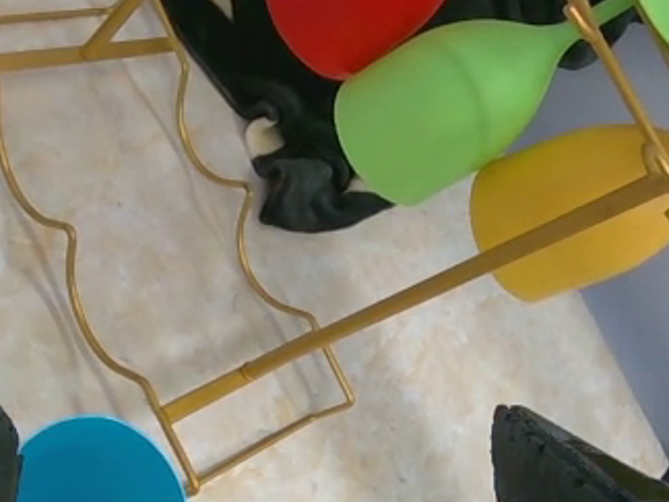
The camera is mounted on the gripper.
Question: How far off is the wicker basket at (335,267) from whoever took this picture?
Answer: I can't find the wicker basket in this picture.

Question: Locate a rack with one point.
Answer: (511,251)

